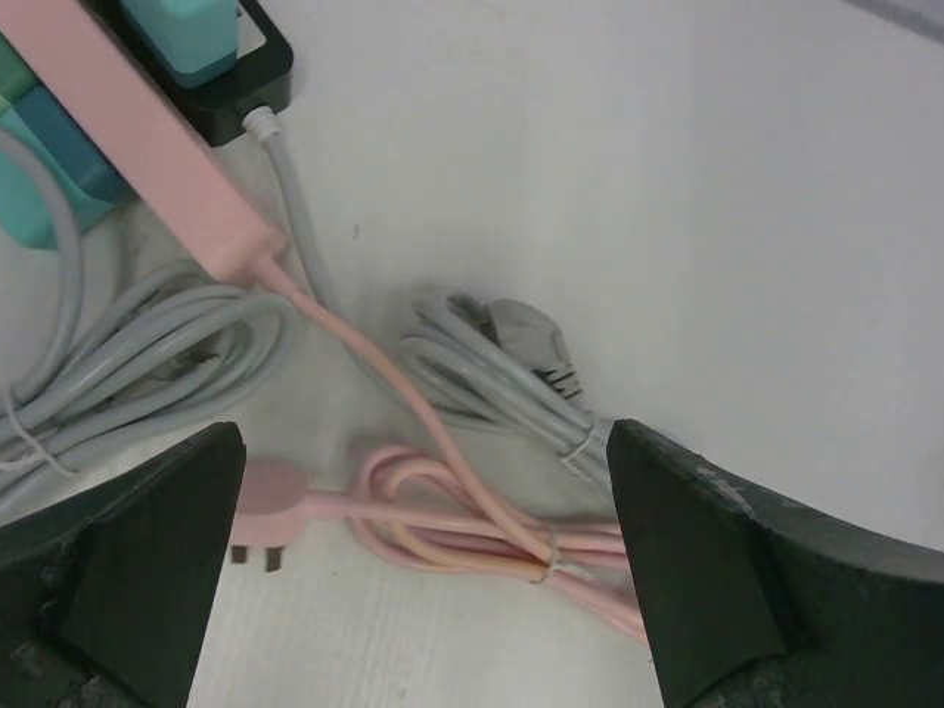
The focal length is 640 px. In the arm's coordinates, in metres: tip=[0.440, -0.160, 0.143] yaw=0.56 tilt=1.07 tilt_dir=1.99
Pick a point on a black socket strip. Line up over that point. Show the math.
Black socket strip: at (241, 81)
Where the gripper would land: (349, 450)
Offset right in the picture ≈ -0.050 m
Offset up in the picture ≈ 0.144 m
Picture right, in the arm's axes = (cos(yaw), sin(yaw)) = (cos(0.56), sin(0.56)) = (0.847, 0.531)
Picture up, in the arm's axes = (-sin(yaw), cos(yaw)) = (-0.531, 0.847)
Move = offset right * picture right + offset up * picture up = -0.050 * (0.847, 0.531) + 0.144 * (-0.531, 0.847) = (-0.119, 0.095) m
Goal = tip + move = (0.440, -0.160) + (-0.119, 0.095) = (0.321, -0.065) m
Length of the move = sqrt((-0.119)^2 + 0.095^2) = 0.152 m
Lined up to begin with (within 0.02 m)? 0.152 >= 0.02, so no
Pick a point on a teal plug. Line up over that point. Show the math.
Teal plug: at (185, 33)
Where the gripper would land: (349, 450)
Offset right in the picture ≈ -0.068 m
Offset up in the picture ≈ 0.138 m
Picture right, in the arm's axes = (cos(yaw), sin(yaw)) = (cos(0.56), sin(0.56)) = (0.847, 0.531)
Picture up, in the arm's axes = (-sin(yaw), cos(yaw)) = (-0.531, 0.847)
Move = offset right * picture right + offset up * picture up = -0.068 * (0.847, 0.531) + 0.138 * (-0.531, 0.847) = (-0.131, 0.081) m
Goal = tip + move = (0.440, -0.160) + (-0.131, 0.081) = (0.309, -0.079) m
Length of the move = sqrt((-0.131)^2 + 0.081^2) = 0.154 m
Lined up to begin with (within 0.02 m)? 0.154 >= 0.02, so no
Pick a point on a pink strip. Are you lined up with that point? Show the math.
Pink strip: at (137, 118)
Where the gripper would land: (349, 450)
Offset right in the picture ≈ -0.083 m
Offset up in the picture ≈ 0.114 m
Picture right, in the arm's axes = (cos(yaw), sin(yaw)) = (cos(0.56), sin(0.56)) = (0.847, 0.531)
Picture up, in the arm's axes = (-sin(yaw), cos(yaw)) = (-0.531, 0.847)
Move = offset right * picture right + offset up * picture up = -0.083 * (0.847, 0.531) + 0.114 * (-0.531, 0.847) = (-0.131, 0.052) m
Goal = tip + move = (0.440, -0.160) + (-0.131, 0.052) = (0.309, -0.108) m
Length of the move = sqrt((-0.131)^2 + 0.052^2) = 0.141 m
Lined up (within 0.02 m)? 0.141 >= 0.02, so no
